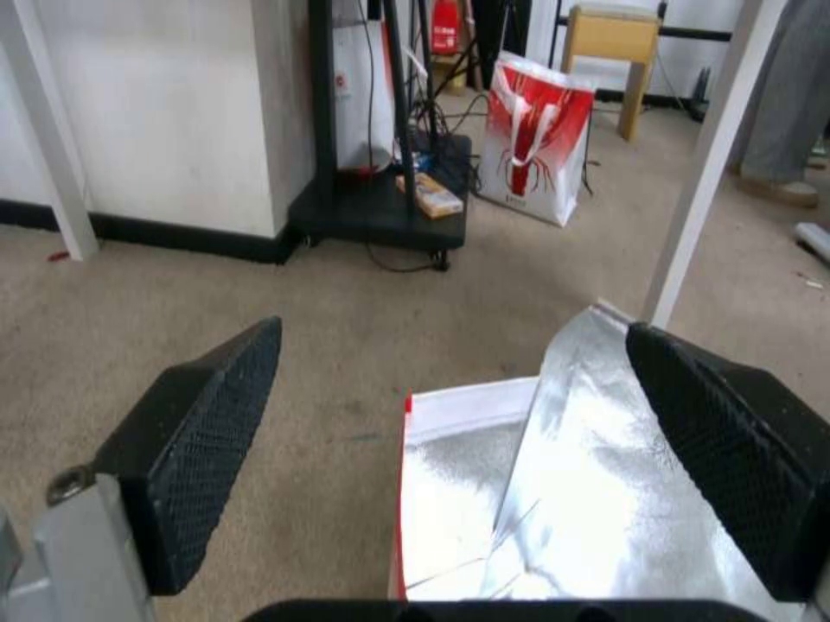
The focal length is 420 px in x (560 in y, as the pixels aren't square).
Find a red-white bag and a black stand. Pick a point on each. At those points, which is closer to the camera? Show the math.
Red-white bag: pixel (540, 106), depth ≈ 113.3 cm
Black stand: pixel (347, 208), depth ≈ 100.9 cm
Comparison: 100.9 < 113.3
Answer: black stand
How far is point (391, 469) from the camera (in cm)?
59.4
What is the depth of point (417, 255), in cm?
103.7
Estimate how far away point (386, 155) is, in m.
1.081
